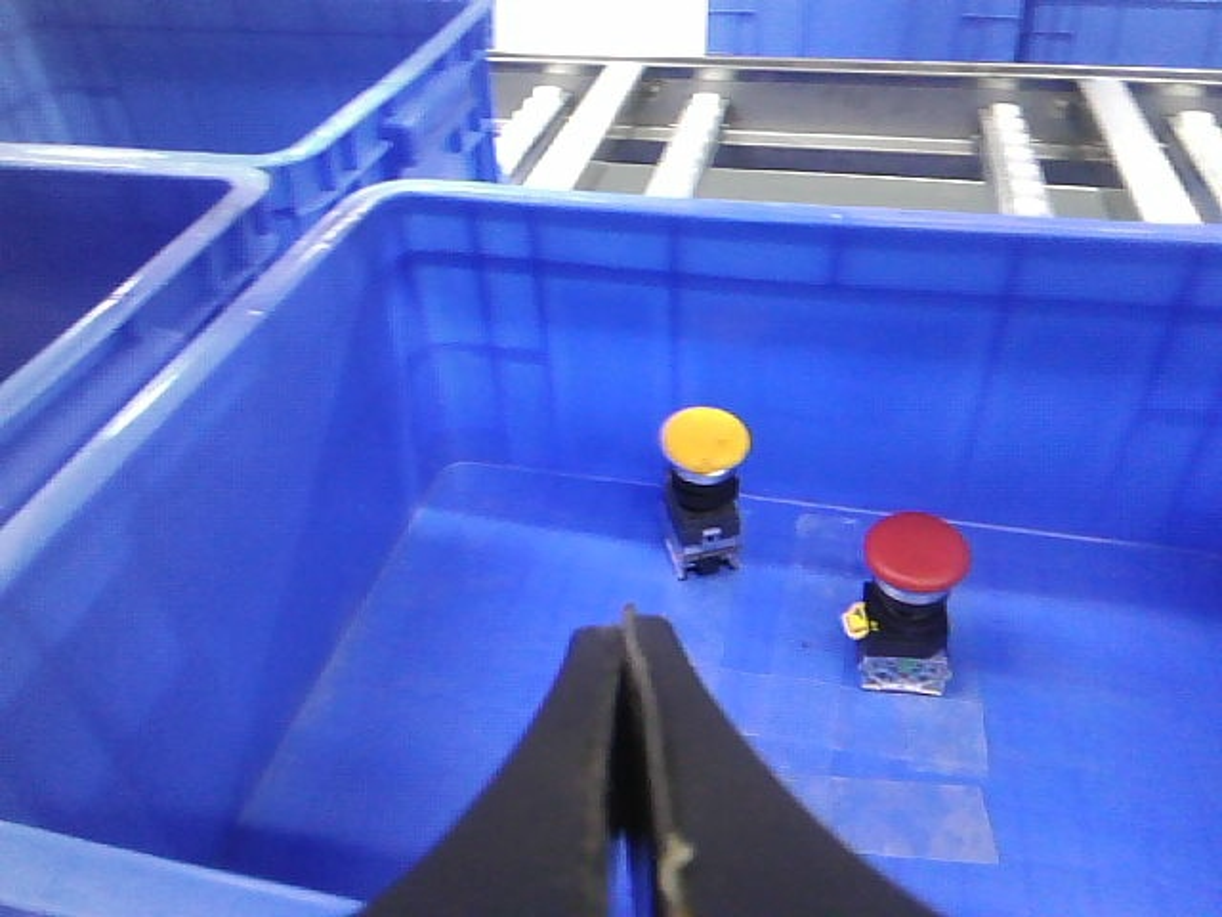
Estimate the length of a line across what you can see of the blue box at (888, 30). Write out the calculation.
Actual size: about 42.0 cm
Edge pixels: (709, 30), (1018, 30)
Size in pixels = 1018 - 709 = 309 px
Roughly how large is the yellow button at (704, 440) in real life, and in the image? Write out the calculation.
Actual size: about 3.8 cm
Edge pixels: (661, 440), (749, 440)
Size in pixels = 749 - 661 = 88 px
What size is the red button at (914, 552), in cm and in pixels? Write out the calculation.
Actual size: about 3.8 cm
Edge pixels: (865, 552), (969, 552)
Size in pixels = 969 - 865 = 104 px
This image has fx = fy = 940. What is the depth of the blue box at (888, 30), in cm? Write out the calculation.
Depth = focal length * actual size / size in pixels = 940 * 42.0 / 309 = 127.8 cm
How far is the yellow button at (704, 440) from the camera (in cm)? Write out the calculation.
Depth = focal length * actual size / size in pixels = 940 * 3.8 / 88 = 40.6 cm
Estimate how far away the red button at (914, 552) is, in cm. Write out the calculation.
Depth = focal length * actual size / size in pixels = 940 * 3.8 / 104 = 34.3 cm
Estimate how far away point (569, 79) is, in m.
1.05
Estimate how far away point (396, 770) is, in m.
0.38
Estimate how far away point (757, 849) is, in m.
0.07
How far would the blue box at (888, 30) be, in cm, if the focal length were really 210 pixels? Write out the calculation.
Depth = focal length * actual size / size in pixels = 210 * 42.0 / 309 = 28.5 cm
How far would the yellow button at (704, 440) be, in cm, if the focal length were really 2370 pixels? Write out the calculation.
Depth = focal length * actual size / size in pixels = 2370 * 3.8 / 88 = 102.3 cm
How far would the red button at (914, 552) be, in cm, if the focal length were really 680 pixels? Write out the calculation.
Depth = focal length * actual size / size in pixels = 680 * 3.8 / 104 = 24.8 cm
